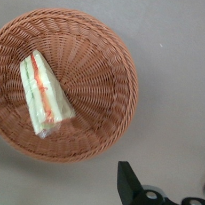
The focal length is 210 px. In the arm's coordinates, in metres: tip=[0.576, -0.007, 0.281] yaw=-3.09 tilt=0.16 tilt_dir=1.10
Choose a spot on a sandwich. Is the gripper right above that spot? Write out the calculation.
Sandwich: pixel (43, 95)
Where the gripper would land: (77, 85)
Offset right in the image ≈ -0.050 m
Offset up in the image ≈ 0.003 m
Image right, in the arm's axes = (cos(yaw), sin(yaw)) = (cos(-3.09), sin(-3.09)) = (-0.999, -0.052)
Image up, in the arm's axes = (-sin(yaw), cos(yaw)) = (0.052, -0.999)
Move = offset right × image right + offset up × image up = -0.050 × (-0.999, -0.052) + 0.003 × (0.052, -0.999) = (0.050, 0.000) m
Target = tip + move = (0.576, -0.007) + (0.050, 0.000) = (0.626, -0.007) m
Distance to move = √(0.050² + 0.000²) = 0.050 m
Lined up (within 0.02 m)? 0.050 ≥ 0.02, so no
